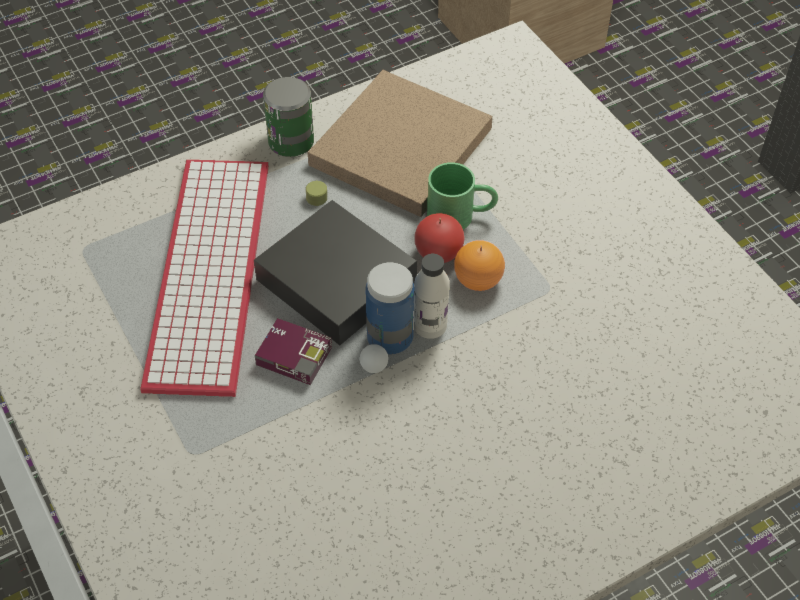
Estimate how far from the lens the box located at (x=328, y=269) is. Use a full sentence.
The camera sees the box located at (x=328, y=269) at a depth of 1.79 m.
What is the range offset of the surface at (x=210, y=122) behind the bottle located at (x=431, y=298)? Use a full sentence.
The range offset of the surface at (x=210, y=122) beyond the bottle located at (x=431, y=298) is 1.65 m.
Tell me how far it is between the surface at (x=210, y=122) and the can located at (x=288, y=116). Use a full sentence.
The direct distance between the surface at (x=210, y=122) and the can located at (x=288, y=116) works out to 1.49 m.
